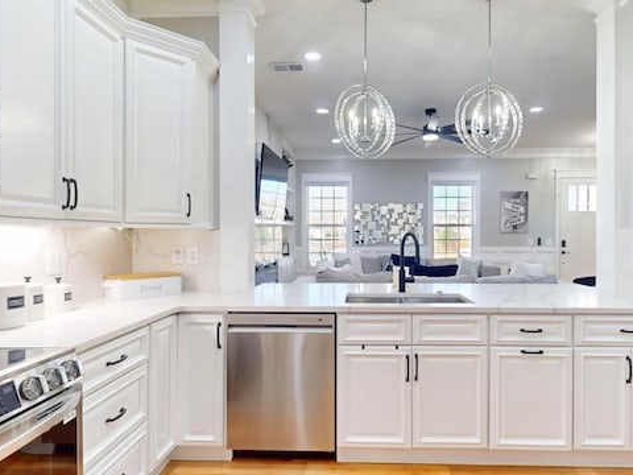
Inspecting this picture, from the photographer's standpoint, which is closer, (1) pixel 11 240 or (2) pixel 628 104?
(1) pixel 11 240

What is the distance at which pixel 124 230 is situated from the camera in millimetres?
3165

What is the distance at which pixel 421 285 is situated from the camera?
11.7ft

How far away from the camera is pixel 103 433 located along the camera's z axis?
1.91m

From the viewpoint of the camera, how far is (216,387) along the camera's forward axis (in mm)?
2608

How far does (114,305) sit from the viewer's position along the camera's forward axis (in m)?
2.67

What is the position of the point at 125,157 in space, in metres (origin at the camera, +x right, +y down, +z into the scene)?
(-1.02, -0.43, 2.60)

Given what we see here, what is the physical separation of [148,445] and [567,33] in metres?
4.06

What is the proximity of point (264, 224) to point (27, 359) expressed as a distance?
4.33m

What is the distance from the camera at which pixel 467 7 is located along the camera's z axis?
10.7 feet

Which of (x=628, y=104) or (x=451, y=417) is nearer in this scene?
(x=451, y=417)

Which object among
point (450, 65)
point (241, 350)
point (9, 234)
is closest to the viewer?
point (9, 234)

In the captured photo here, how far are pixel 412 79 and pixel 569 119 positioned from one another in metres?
3.03

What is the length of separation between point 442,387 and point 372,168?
6960mm

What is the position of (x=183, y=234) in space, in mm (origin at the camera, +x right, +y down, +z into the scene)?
(-891, -22, 3235)

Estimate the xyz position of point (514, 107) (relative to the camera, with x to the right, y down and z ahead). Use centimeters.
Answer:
(138, -90, 314)

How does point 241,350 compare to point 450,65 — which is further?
point 450,65

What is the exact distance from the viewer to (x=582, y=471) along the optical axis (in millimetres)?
2424

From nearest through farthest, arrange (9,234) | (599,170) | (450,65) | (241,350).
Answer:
(9,234), (241,350), (599,170), (450,65)

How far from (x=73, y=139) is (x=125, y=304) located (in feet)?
3.21

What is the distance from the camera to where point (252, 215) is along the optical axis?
3.24 metres

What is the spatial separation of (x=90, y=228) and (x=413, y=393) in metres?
2.06

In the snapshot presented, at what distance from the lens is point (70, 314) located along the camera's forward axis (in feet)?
7.73
